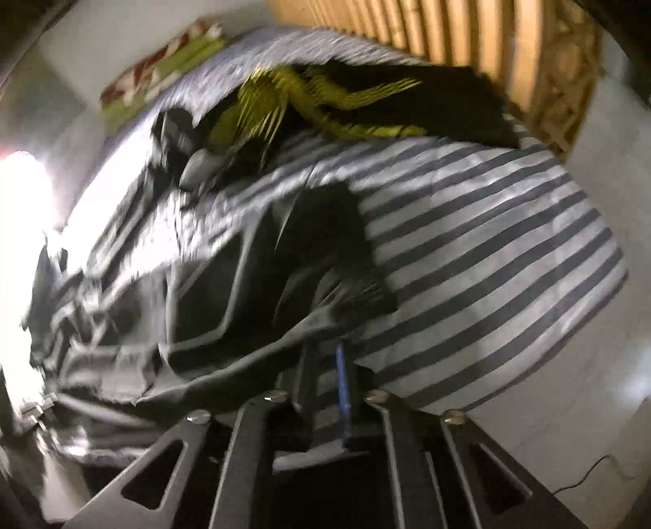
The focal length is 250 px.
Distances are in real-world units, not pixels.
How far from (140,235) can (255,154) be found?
0.669 ft

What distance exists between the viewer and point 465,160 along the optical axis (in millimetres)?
166

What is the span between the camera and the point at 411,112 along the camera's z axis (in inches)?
7.61

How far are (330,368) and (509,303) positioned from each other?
11.4 cm

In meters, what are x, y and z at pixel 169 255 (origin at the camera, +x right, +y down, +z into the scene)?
(-0.168, -0.025, 0.232)

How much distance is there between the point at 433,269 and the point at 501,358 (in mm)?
69

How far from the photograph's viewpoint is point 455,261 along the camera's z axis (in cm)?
14.2

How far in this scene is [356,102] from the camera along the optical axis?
0.214 meters

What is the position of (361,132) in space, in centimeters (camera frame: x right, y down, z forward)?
(3.2, -13.5, 20.3)

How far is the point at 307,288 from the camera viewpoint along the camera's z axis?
15.4 centimetres

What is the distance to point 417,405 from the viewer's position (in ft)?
0.393

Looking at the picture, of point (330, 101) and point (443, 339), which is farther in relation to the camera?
point (330, 101)

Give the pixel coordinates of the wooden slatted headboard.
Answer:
[407, 29]

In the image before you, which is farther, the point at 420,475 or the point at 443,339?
the point at 443,339

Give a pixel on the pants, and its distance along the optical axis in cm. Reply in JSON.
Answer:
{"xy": [325, 227], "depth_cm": 17.1}

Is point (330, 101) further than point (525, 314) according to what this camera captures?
Yes

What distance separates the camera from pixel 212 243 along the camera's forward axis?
21.6 centimetres

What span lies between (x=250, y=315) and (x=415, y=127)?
8.26 inches

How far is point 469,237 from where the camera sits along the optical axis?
14.4 centimetres
